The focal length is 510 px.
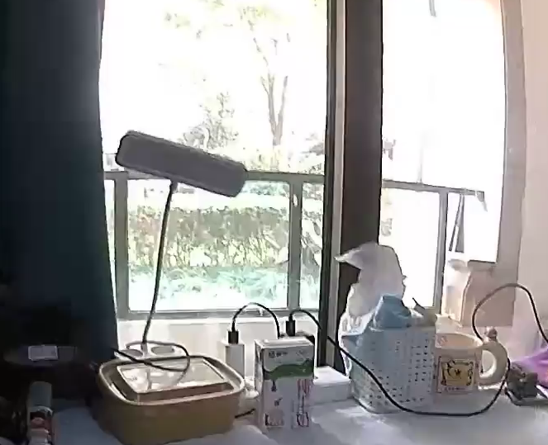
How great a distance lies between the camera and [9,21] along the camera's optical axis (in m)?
0.533

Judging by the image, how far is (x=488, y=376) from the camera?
69.6 cm

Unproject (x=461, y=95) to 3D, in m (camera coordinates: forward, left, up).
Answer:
(2.410, -0.932, 0.679)

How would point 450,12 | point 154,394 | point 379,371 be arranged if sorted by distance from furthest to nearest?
point 450,12, point 379,371, point 154,394

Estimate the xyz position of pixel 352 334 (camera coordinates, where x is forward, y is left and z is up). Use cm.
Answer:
(64.7, -10.3, -14.5)

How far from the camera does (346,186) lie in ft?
2.488

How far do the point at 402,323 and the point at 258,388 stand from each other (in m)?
0.202

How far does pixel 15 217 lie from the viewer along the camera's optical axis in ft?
1.855

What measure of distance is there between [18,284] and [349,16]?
614mm

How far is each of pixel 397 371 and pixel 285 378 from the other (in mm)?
160

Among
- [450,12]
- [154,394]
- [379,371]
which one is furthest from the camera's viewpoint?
[450,12]

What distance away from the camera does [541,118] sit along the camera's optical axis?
7.466 ft

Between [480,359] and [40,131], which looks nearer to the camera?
[40,131]

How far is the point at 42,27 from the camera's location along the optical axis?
1.750 ft

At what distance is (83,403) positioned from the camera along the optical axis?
59.9cm

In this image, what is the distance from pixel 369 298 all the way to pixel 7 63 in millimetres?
571

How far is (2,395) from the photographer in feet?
1.546

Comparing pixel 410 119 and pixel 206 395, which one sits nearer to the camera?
pixel 206 395

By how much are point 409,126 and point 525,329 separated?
118.7cm

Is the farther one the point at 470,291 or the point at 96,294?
the point at 470,291

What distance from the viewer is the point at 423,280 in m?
2.515

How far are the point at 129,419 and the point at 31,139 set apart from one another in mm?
345

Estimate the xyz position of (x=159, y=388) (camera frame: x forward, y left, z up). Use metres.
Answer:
(0.525, 0.127, -0.179)
